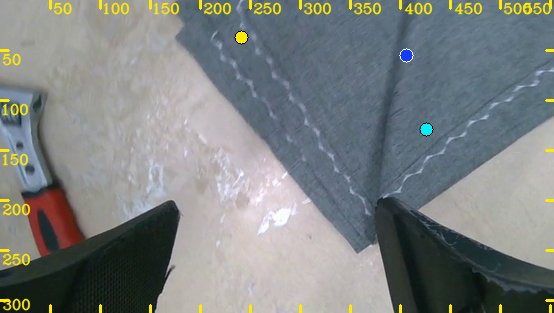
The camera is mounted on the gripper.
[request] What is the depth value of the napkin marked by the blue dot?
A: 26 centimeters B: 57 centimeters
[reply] A: 26 centimeters
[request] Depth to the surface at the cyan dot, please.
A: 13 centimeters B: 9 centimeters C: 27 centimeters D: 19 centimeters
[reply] C: 27 centimeters
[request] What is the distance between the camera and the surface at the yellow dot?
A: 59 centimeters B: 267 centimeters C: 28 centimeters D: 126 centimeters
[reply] C: 28 centimeters
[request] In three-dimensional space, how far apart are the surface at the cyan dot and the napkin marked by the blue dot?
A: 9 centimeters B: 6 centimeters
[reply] B: 6 centimeters
